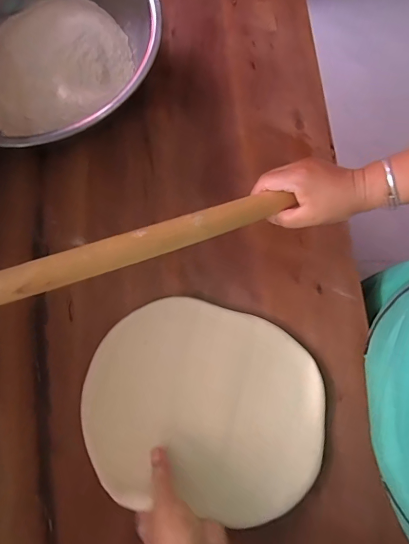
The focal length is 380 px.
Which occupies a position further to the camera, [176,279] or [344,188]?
[176,279]

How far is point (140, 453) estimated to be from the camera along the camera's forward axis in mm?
444

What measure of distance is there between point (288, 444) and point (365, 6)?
1813mm

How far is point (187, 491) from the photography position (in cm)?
43.8

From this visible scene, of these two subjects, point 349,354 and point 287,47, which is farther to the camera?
point 287,47

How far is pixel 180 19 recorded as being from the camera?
0.590 m

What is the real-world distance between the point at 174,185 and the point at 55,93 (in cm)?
22.0

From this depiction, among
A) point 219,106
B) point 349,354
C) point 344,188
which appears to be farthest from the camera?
point 219,106

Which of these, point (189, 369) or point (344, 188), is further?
point (189, 369)

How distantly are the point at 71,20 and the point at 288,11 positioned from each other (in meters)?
0.357

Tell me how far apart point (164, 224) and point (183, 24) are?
431mm

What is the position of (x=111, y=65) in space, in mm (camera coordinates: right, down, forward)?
(-139, -312, 524)

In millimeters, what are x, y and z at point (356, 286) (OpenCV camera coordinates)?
(198, 16, 527)

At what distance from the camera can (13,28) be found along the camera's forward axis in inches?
20.57

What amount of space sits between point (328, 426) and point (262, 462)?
93mm

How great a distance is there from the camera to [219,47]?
58.6cm

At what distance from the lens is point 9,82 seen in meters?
0.524

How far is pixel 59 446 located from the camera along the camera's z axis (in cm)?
48.2

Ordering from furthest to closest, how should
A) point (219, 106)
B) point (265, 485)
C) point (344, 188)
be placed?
point (219, 106), point (265, 485), point (344, 188)

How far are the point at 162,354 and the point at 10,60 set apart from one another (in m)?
0.498

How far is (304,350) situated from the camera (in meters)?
0.498

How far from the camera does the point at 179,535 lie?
37.9cm

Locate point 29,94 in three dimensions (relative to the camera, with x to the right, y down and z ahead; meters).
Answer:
(-0.263, -0.267, 0.515)
